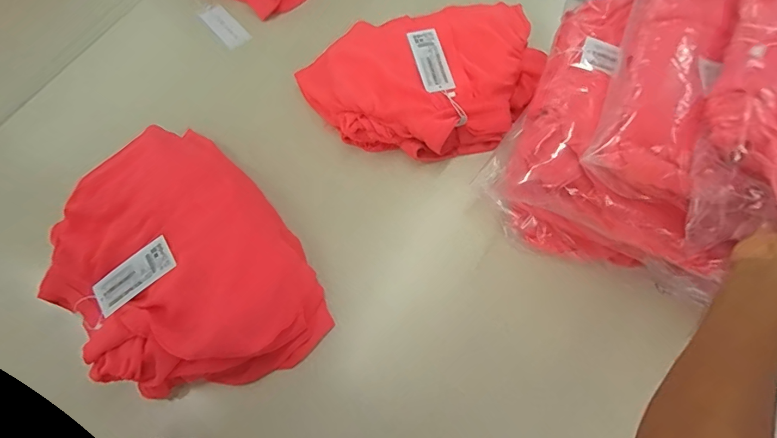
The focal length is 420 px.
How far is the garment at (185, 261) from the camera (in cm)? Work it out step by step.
Edge pixels: (123, 146), (293, 367)
Real size ≈ 39.0 cm
Size in pixels = √((293 - 123)² + (367 - 146)²) = 279 px
Distance = focal length × real size / size in pixels = 420 × 39.0 / 279 = 58.7 cm
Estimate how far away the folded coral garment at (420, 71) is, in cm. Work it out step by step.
Edge pixels: (302, 95), (545, 56)
Real size ≈ 42.1 cm
Size in pixels = √((545 - 302)² + (95 - 56)²) = 246 px
Distance = focal length × real size / size in pixels = 420 × 42.1 / 246 = 71.9 cm
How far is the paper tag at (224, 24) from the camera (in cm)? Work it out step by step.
Edge pixels: (205, 5), (243, 44)
Real size ≈ 10.8 cm
Size in pixels = √((243 - 205)² + (44 - 5)²) = 54 px
Distance = focal length × real size / size in pixels = 420 × 10.8 / 54 = 84.0 cm
